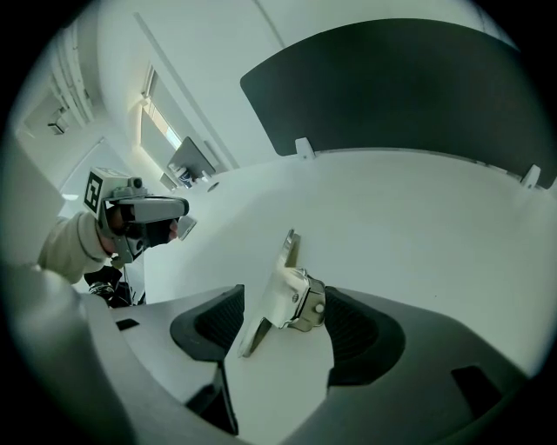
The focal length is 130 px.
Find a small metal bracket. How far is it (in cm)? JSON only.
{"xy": [305, 149], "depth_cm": 31.5}
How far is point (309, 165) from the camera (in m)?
0.317
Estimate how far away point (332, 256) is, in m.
0.159
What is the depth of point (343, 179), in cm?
23.4
